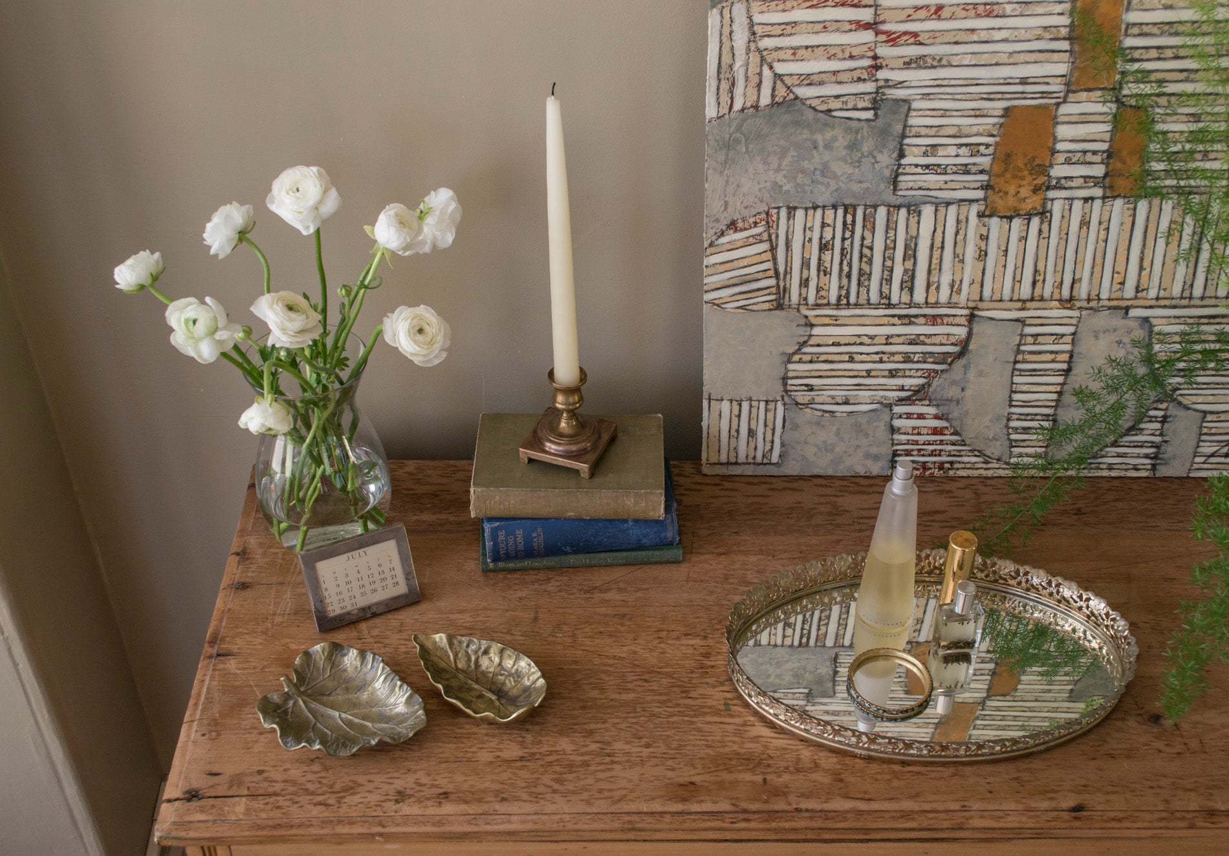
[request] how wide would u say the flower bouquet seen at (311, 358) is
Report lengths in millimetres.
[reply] That'd be about 306 mm.
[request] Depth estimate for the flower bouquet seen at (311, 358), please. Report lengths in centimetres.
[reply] Estimated at 111.4 cm.
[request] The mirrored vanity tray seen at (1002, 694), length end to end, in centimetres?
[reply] Estimated 33.0 cm.
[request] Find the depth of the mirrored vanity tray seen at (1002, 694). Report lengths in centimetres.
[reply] Approximately 110.1 cm.
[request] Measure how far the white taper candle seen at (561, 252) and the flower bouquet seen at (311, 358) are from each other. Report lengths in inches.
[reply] Close to 8.6 in.
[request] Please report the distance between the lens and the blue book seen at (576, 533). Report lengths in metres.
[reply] Its depth is about 1.192 m.
